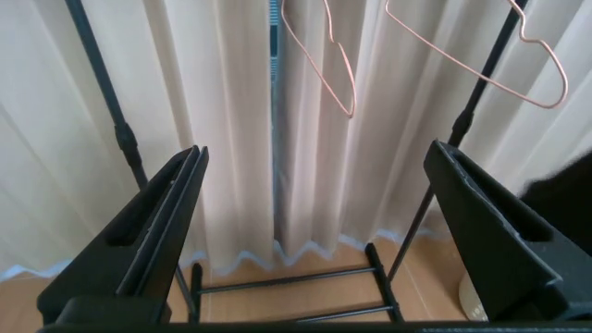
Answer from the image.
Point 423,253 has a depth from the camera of 1.38 meters.
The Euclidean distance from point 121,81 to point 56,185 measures 0.44 meters.
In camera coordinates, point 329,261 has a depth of 1.34 meters.
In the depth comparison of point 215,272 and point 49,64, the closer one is point 49,64.
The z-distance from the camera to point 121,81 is 0.72 meters.
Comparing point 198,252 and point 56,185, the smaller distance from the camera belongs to point 56,185.
